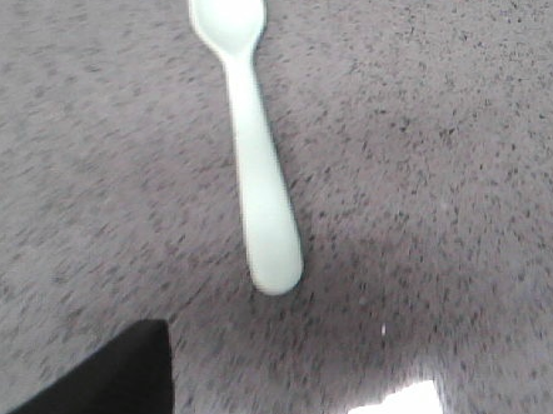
Along the gripper's axis, how far is the spoon @ (x=227, y=6) ahead of the jaws?
(1) 0.195 metres
(2) 0.388 metres
=> 1
left or right of the gripper, the spoon @ (x=227, y=6)?
(1) left
(2) right
=> 1
Please report the up or down distance, in the wrist camera image, between the gripper's pointing line and the spoon @ (x=227, y=6).
(1) 0.048 metres down
(2) 0.048 metres up
=> 2
